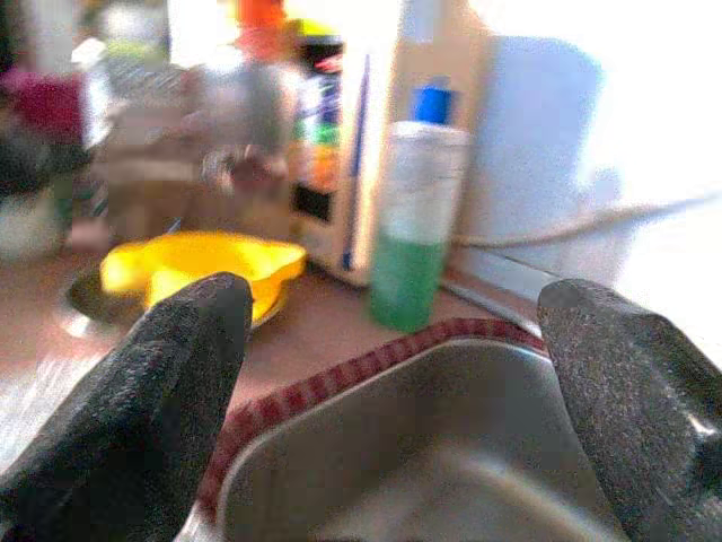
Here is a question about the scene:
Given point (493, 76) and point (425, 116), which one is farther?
point (493, 76)

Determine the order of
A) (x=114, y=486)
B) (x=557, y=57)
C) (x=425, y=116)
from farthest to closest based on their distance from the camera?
(x=557, y=57), (x=425, y=116), (x=114, y=486)

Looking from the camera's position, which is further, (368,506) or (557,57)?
(557,57)

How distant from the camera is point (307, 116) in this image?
43.6cm

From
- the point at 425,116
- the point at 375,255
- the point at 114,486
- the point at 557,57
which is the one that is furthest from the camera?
the point at 557,57

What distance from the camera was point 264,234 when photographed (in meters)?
0.465

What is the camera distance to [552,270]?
480 millimetres

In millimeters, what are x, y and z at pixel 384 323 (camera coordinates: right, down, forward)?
(22, 52, 401)

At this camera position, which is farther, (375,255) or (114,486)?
(375,255)

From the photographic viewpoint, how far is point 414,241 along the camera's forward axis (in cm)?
36.9

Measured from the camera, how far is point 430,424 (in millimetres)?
429

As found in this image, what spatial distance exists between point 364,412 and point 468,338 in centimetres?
13.1

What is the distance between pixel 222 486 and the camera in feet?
0.784

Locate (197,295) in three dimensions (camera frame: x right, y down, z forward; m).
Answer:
(-0.029, 0.005, 0.081)

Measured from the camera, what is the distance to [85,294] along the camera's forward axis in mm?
356

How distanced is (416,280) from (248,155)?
0.202 m

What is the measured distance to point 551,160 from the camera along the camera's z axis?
46.4 cm

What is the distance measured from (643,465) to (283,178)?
0.421m

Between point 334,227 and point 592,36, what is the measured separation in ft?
0.994

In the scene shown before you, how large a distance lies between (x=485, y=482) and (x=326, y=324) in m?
0.224

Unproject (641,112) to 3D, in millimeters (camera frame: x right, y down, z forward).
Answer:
(254, -137, 404)

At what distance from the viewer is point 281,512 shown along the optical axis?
0.302 meters

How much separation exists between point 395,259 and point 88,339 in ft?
0.784
